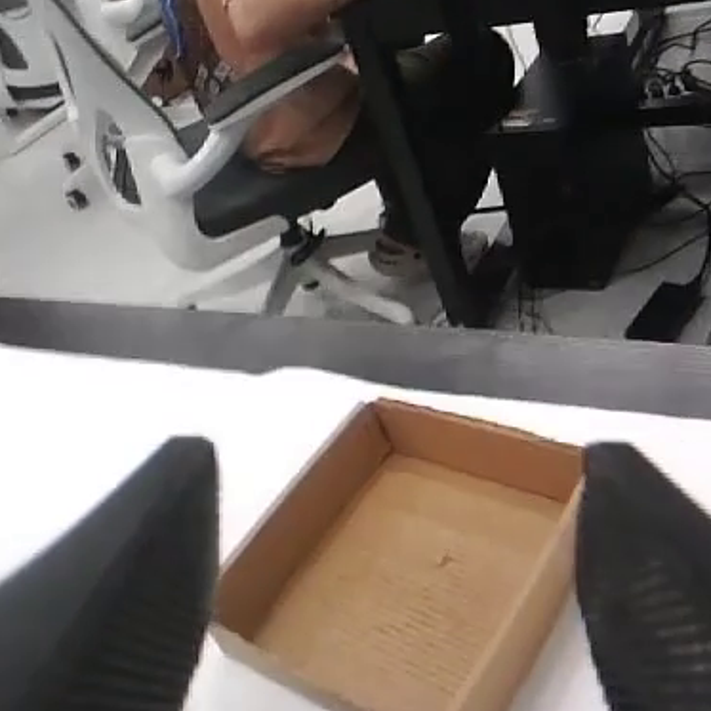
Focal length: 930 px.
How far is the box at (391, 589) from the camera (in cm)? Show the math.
Real size ≈ 16.5 cm
Edge pixels: (327, 708), (482, 423)
Size in pixels = √((482 − 327)² + (708 − 423)²) = 324 px
Depth = focal length × real size / size in pixels = 930 × 16.5 / 324 = 47.4 cm
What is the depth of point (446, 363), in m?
0.648
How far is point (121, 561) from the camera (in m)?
0.084
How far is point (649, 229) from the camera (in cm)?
195.9
